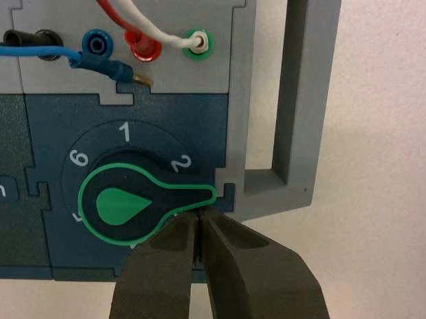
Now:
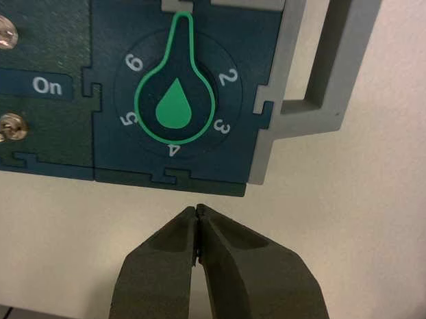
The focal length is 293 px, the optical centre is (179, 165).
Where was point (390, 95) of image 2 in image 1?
[366, 144]
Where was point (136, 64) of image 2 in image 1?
[81, 159]
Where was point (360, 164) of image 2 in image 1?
[349, 216]
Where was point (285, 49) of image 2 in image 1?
[238, 130]
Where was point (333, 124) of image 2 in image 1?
[303, 200]
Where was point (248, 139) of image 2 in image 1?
hidden
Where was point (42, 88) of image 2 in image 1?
out of view
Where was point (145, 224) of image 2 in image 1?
hidden
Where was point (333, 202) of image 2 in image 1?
[327, 258]
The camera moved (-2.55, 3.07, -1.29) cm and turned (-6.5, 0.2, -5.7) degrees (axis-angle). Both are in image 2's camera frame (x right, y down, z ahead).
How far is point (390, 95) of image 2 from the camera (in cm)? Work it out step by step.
In image 1: (366, 144)
Lens distortion: small
With the camera's turn undone = (366, 144) rotated by (6.5, -0.2, 5.7) degrees = (369, 129)
Disparity in y = 129 − 95 = 34 px
Pixels from centre = 129 − 165 = -36 px
Depth = (focal length × move down − pixels from centre × move ahead) / disparity = (293 × 3.07 − (-36) × (-1.29)) / 34 = (899.51 − 46.44) / 34 = 853.07 / 34 = 25.1 cm
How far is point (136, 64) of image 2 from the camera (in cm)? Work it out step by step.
In image 1: (81, 159)
Lens distortion: small
With the camera's turn undone = (81, 159) rotated by (6.5, -0.2, 5.7) degrees = (82, 116)
Disparity in x = 82 − 136 = -54 px
Pixels from centre = 82 − 179 = -97 px
Depth = (focal length × move right − pixels from centre × move ahead) / disparity = (293 × (-2.55) − (-97) × (-1.29)) / (-54) = (-747.15 − 125.13) / (-54) = -872.28 / (-54) = 16.2 cm
